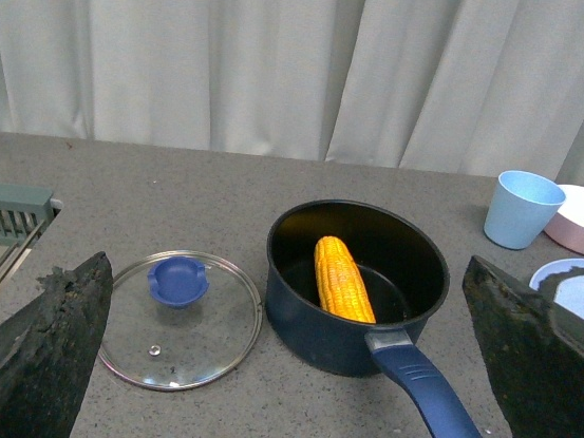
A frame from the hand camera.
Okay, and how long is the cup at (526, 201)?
I'd say 104 millimetres.
